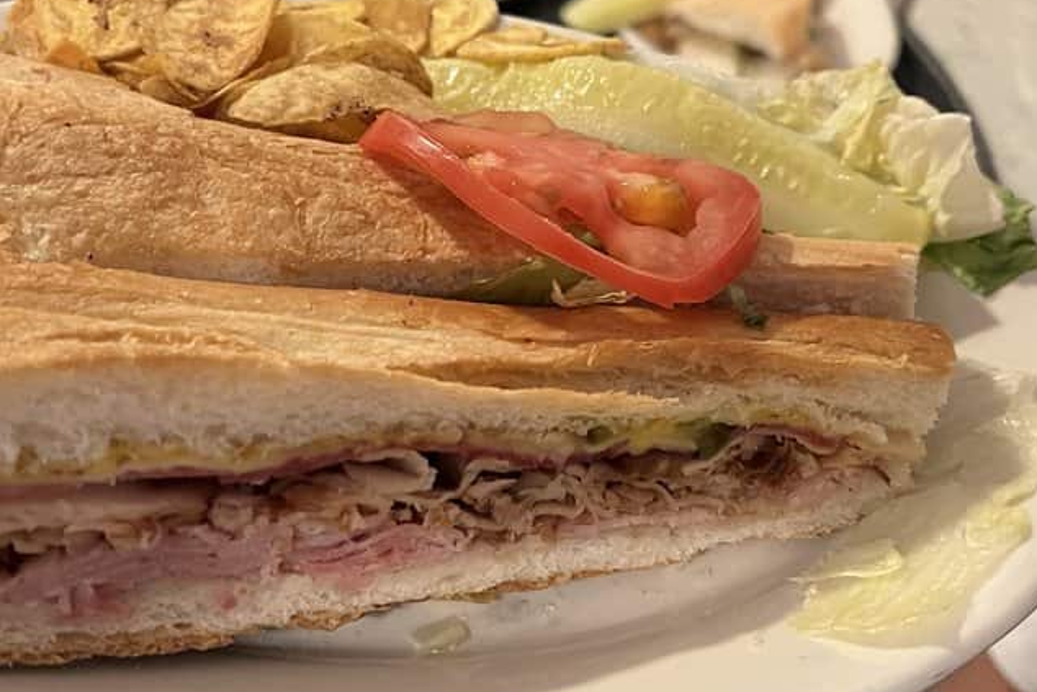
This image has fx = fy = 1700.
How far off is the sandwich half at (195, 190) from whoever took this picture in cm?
28 cm.

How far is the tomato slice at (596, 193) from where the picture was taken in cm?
28 cm.

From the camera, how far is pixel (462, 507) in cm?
28 cm.

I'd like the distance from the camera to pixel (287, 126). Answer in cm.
30 cm.

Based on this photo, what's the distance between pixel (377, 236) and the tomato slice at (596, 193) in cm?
4 cm.

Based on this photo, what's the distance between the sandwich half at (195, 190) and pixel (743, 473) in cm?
11 cm.

